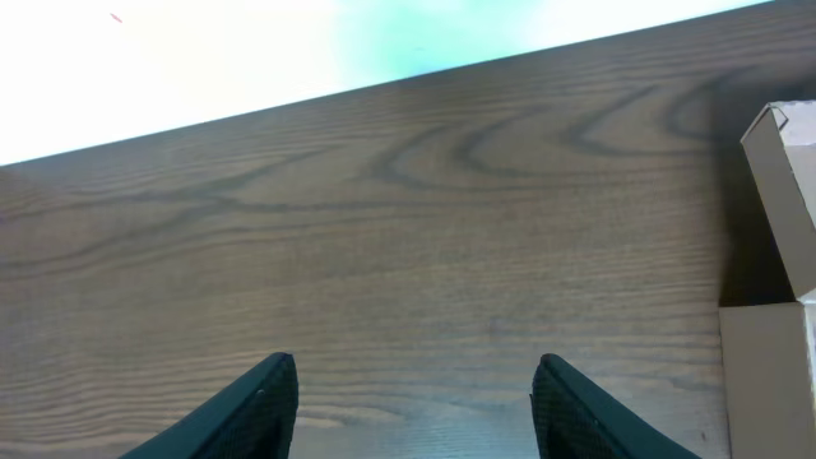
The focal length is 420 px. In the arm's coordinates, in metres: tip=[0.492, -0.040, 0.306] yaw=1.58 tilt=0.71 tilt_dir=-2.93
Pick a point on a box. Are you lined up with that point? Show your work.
Box: at (780, 135)
Spot straight below the gripper: (462, 341)
Gap right in the picture ~ 0.232 m
Gap up in the picture ~ 0.148 m
Picture right, in the arm's axes = (cos(yaw), sin(yaw)) = (cos(1.58), sin(1.58)) = (-0.009, 1.000)
Picture up, in the arm's axes = (-sin(yaw), cos(yaw)) = (-1.000, -0.009)
Move = gap right * picture right + gap up * picture up = 0.232 * (-0.009, 1.000) + 0.148 * (-1.000, -0.009) = (-0.150, 0.231) m
Goal = tip + move = (0.492, -0.040) + (-0.150, 0.231) = (0.342, 0.191) m
Distance to move = sqrt((-0.150)**2 + 0.231**2) = 0.275 m
Lined up (within 0.02 m)? 0.275 >= 0.02, so no
